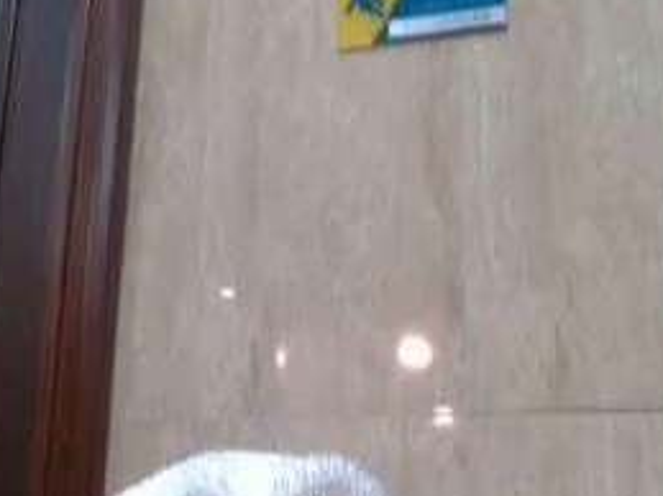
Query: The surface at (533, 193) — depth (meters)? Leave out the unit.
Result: 0.572
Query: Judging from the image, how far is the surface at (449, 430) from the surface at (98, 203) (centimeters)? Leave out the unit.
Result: 28.5
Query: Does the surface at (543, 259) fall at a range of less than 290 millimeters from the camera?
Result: no
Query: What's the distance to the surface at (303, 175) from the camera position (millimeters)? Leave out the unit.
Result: 606
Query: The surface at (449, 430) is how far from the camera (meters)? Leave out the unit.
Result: 0.533
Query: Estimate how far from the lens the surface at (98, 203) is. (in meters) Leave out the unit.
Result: 0.610
